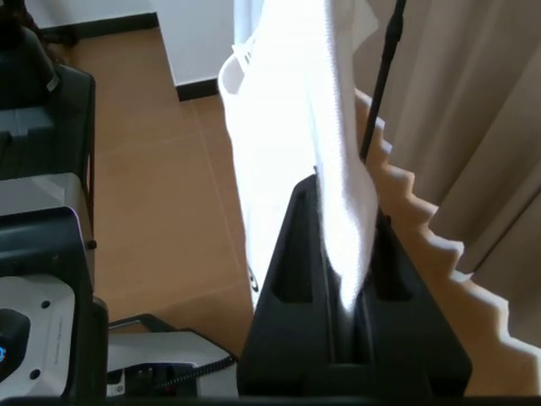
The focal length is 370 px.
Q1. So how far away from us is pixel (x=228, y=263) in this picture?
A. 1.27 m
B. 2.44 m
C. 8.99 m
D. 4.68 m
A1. A

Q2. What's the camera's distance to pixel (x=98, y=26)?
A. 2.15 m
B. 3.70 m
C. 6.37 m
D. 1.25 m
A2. A

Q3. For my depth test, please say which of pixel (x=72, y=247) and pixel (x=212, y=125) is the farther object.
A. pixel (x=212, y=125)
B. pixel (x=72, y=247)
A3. A

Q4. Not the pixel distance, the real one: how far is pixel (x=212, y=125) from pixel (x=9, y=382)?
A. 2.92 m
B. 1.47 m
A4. B

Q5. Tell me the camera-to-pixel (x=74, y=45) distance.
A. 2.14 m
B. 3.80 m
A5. A

